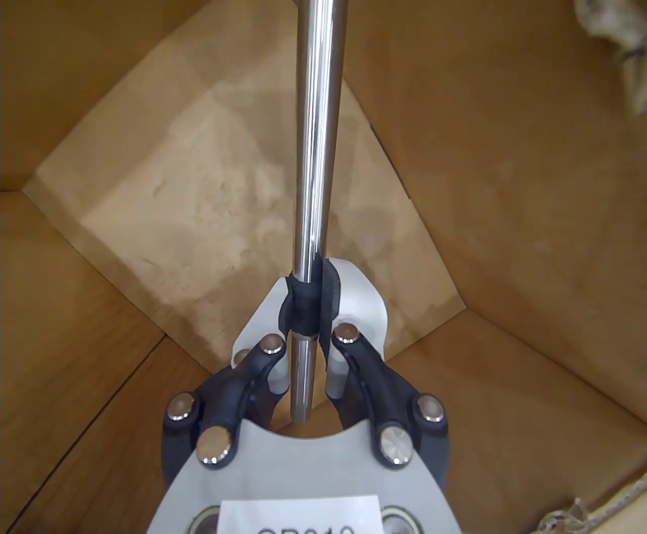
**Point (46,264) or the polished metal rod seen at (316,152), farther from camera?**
Probably point (46,264).

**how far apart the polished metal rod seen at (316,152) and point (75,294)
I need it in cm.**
~17.9 cm

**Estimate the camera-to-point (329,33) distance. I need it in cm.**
The depth is 7.4 cm.

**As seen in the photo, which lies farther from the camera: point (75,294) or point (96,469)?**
That would be point (75,294).

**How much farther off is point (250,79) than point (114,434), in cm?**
2.7 cm farther.

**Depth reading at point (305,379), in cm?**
Roughly 14.0 cm from the viewpoint.

